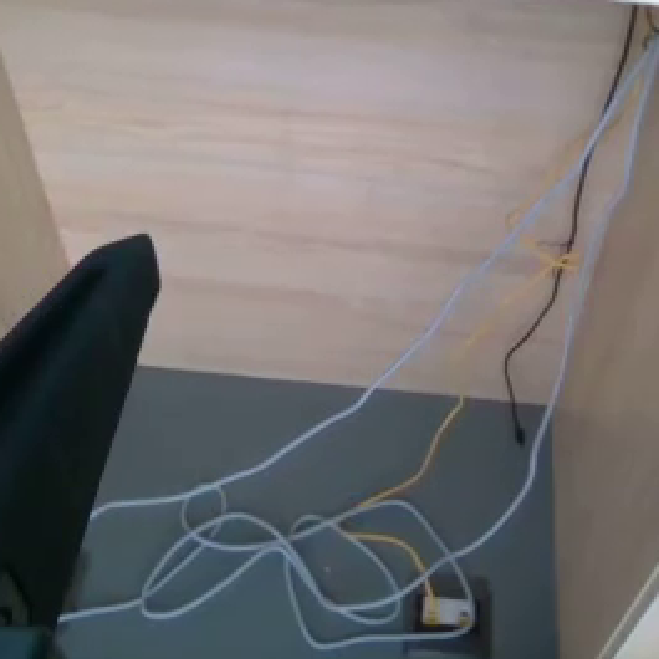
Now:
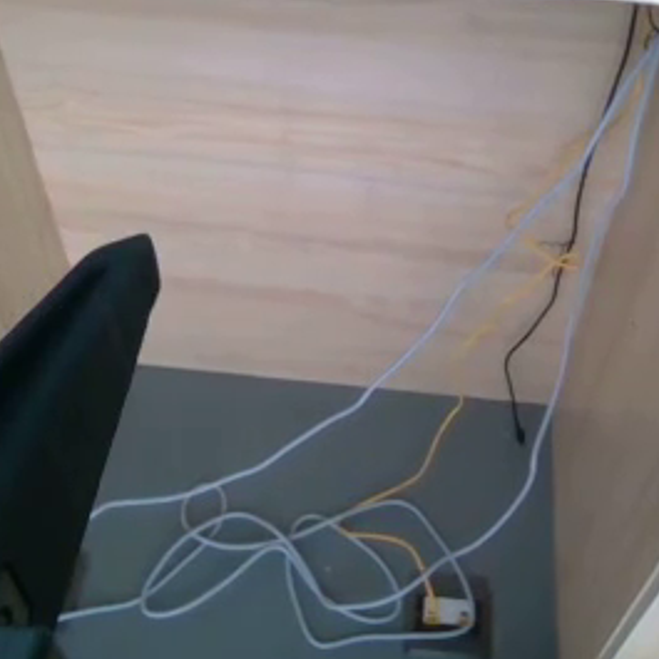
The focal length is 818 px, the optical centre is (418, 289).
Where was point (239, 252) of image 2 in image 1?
[239, 253]
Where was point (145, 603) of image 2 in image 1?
[144, 603]
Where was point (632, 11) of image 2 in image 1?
[631, 11]
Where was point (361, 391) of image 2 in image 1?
[361, 392]
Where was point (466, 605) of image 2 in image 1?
[465, 605]
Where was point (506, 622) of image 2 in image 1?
[505, 623]
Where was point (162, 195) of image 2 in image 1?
[163, 195]
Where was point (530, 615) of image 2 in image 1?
[530, 615]
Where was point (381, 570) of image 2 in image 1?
[381, 571]
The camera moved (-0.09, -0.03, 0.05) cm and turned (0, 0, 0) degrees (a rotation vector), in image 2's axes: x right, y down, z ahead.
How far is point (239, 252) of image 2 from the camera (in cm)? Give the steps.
In image 1: (239, 253)
Lens distortion: small
With the camera's turn undone = (239, 253) rotated by (0, 0, 0) degrees = (239, 253)
Disparity in y = 253 - 252 = 1 px, too small to triangulate
Estimated depth ≈ 115.2 cm
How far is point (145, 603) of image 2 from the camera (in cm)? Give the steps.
In image 1: (144, 603)
Lens distortion: small
With the camera's turn undone = (144, 603) rotated by (0, 0, 0) degrees = (144, 603)
Disparity in x = 144 - 145 = -1 px, too small to triangulate
Estimated depth ≈ 109.9 cm
